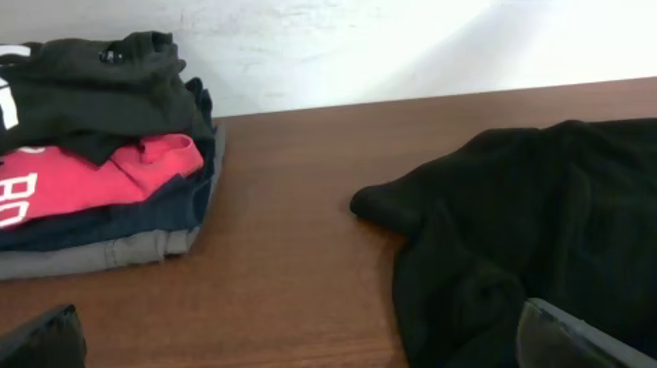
Q: Which half of a non-mirrored copy of this photo contains the part of the black garment located at x=576, y=214, left or right?
A: right
Q: With columns numbered from the left edge, is the column shift that would bring the cloth located at x=48, y=182 to the centre positive or negative?
A: positive
Q: To centre the black garment located at x=576, y=214 in the shot, which way should the camera pan, right or left?
A: right
